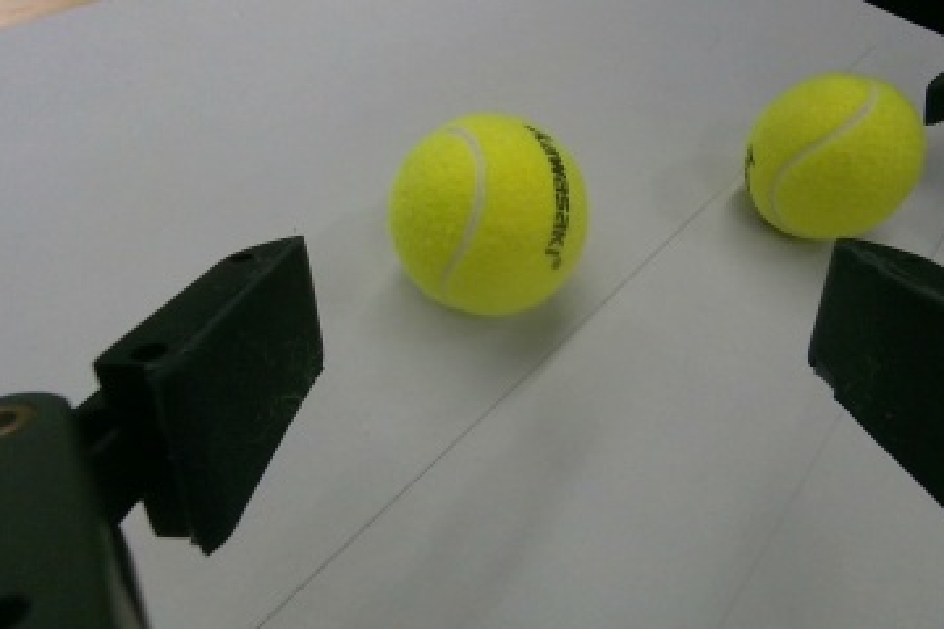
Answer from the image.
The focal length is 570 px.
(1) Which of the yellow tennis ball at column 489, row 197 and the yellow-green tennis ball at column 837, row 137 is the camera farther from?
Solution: the yellow-green tennis ball
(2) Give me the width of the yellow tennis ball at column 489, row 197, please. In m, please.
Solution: about 0.06 m
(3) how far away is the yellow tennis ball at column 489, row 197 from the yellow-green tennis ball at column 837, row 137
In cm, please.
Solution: about 14 cm
